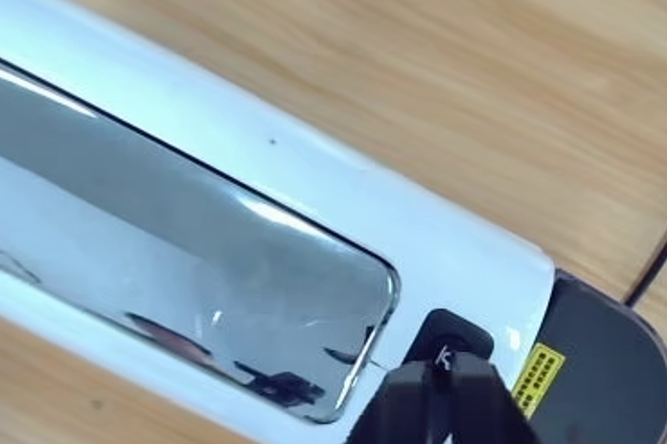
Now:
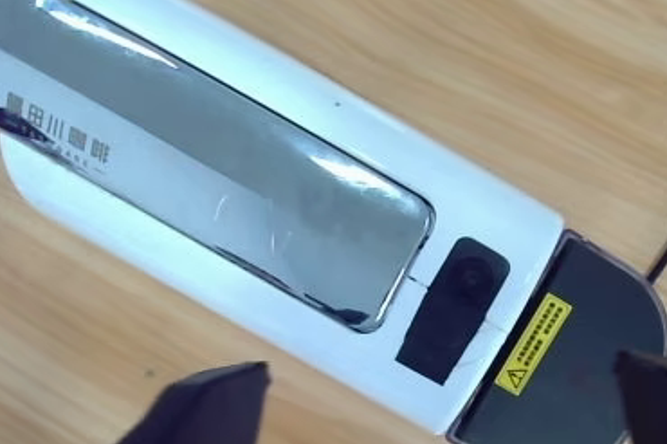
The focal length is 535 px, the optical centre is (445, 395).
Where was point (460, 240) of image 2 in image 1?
[432, 314]
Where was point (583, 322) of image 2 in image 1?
[578, 373]
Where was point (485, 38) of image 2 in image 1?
[454, 18]
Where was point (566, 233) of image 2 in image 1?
[556, 275]
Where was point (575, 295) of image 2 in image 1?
[569, 344]
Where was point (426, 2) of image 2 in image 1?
out of view
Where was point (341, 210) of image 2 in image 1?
[284, 279]
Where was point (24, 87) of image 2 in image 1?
out of view
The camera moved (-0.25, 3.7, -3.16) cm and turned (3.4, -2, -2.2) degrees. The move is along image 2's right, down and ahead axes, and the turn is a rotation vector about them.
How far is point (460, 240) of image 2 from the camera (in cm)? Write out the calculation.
Same point in image 1: (432, 314)
Lens distortion: small
With the camera's turn undone = (432, 314) rotated by (-3.4, 2, 2.2) degrees = (453, 346)
Disparity in y = 346 − 240 = 106 px
Pixels from centre = 346 − 395 = -49 px
Depth = (focal length × move down − pixels from centre × move ahead) ÷ disparity = (535 × 3.7 − (-49) × (-3.16)) ÷ 106 = (1979.5 − 154.84) ÷ 106 = 1824.66 ÷ 106 = 17.2 cm
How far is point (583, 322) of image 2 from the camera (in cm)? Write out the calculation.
Same point in image 1: (578, 373)
Lens distortion: small
With the camera's turn undone = (578, 373) rotated by (-3.4, 2, 2.2) degrees = (598, 410)
Disparity in y = 410 − 322 = 88 px
Pixels from centre = 410 − 395 = 15 px
Depth = (focal length × move down − pixels from centre × move ahead) ÷ disparity = (535 × 3.7 − 15 × (-3.16)) ÷ 88 = (1979.5 − (-47.4)) ÷ 88 = 2026.9 ÷ 88 = 23.0 cm
